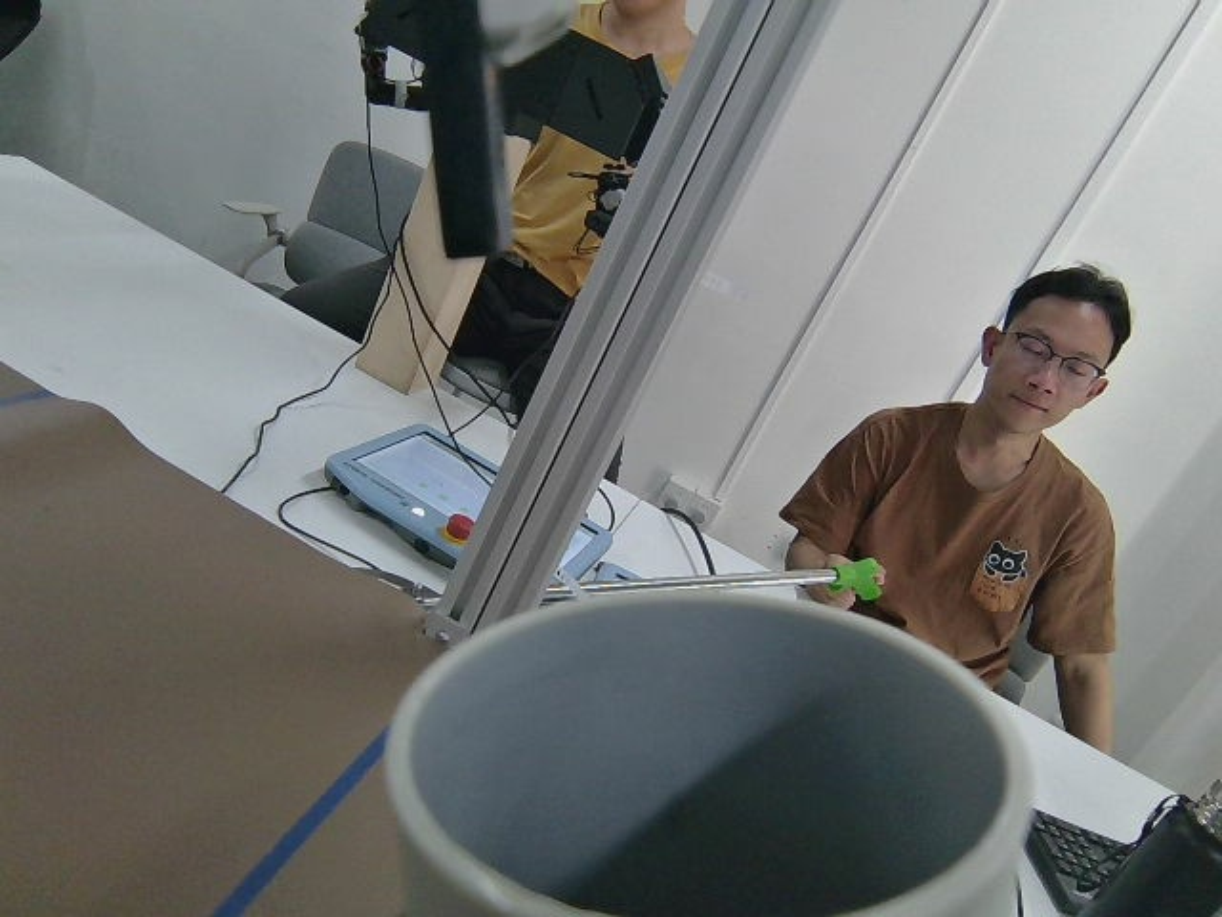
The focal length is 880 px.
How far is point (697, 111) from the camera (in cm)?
50.1
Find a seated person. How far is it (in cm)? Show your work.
Pixel: (963, 537)
Edges: (796, 494), (1108, 509)
Apparent size = sqrt((1108 - 796)**2 + (509 - 494)**2) = 312 px
Actual size ~ 51.8 cm
Distance = focal length * actual size / apparent size = 880 * 51.8 / 312 = 146.1 cm
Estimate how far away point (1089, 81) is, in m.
2.107
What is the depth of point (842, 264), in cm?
233.1
